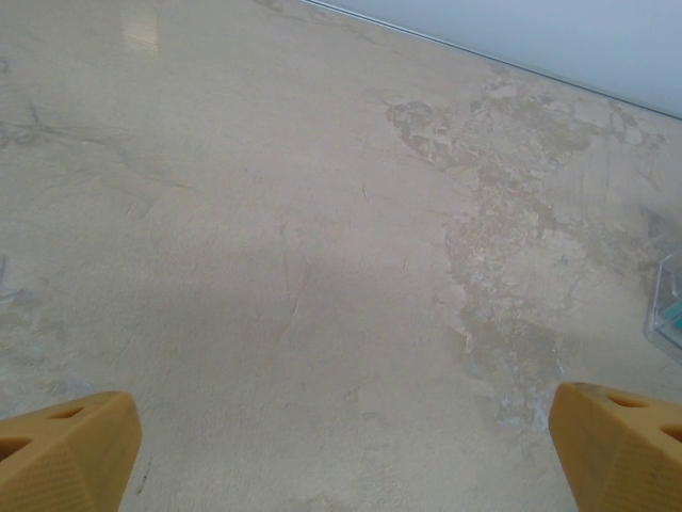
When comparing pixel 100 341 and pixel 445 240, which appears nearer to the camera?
pixel 100 341

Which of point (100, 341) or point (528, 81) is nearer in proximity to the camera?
point (100, 341)

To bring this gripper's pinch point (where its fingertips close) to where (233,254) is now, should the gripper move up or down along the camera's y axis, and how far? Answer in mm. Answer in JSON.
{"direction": "up", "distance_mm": 34}

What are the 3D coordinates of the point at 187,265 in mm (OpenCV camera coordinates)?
(-87, 7, 241)

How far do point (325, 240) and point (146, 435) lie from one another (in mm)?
152

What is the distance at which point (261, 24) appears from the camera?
1.285 ft

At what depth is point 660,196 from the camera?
0.436m

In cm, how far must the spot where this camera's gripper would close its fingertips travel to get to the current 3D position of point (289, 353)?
14.2

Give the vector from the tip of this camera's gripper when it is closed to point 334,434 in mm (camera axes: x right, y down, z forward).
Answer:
(-2, 60, 122)

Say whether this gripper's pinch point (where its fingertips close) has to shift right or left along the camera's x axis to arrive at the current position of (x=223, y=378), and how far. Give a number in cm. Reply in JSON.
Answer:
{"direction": "left", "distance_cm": 5.9}

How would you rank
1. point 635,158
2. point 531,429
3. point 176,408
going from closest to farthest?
point 176,408
point 531,429
point 635,158

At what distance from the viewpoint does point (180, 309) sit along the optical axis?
0.742 feet

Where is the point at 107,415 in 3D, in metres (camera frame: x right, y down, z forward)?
(-0.047, 0.033, 0.084)

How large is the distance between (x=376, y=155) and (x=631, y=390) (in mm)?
253

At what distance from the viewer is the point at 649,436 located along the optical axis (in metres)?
0.065

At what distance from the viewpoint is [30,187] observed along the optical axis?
0.781ft

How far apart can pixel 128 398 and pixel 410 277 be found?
0.706ft

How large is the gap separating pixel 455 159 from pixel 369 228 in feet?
0.417

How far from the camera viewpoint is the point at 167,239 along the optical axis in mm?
246

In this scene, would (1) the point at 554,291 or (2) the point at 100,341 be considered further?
(1) the point at 554,291

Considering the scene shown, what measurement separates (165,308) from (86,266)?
4.9 centimetres

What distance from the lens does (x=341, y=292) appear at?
261 mm

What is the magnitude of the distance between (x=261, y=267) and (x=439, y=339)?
0.397ft

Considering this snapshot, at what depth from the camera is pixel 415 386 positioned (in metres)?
0.242

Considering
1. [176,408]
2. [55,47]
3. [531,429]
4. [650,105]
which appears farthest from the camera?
[650,105]

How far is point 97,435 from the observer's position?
0.266 feet

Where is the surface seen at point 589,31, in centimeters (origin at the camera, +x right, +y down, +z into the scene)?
(33.6, -29.4, 54.6)
